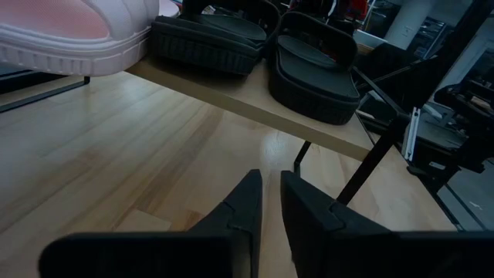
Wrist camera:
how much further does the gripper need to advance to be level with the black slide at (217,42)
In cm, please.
12.2 centimetres.
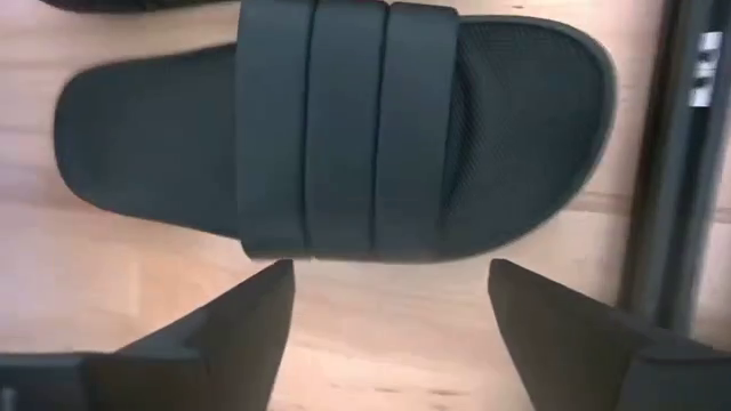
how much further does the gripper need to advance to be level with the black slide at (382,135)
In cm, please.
4.2 centimetres.
